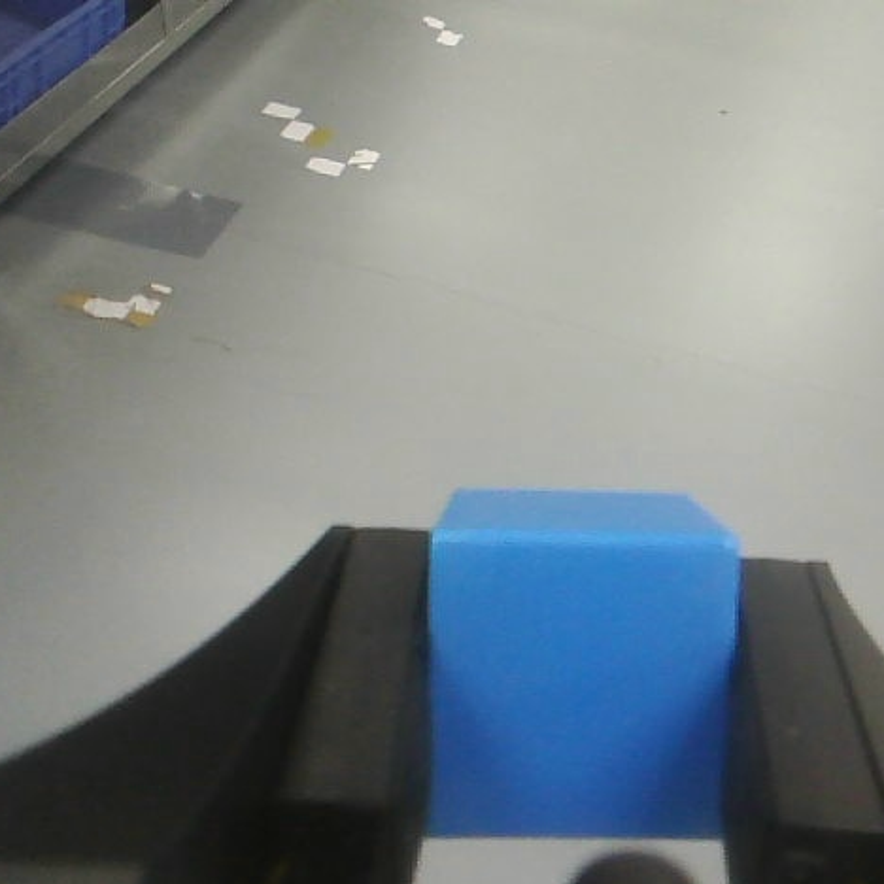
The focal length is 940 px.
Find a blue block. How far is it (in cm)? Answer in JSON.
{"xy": [582, 690], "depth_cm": 10.6}
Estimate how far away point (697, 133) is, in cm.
200.4
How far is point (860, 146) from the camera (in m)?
2.047
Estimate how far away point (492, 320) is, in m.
1.517
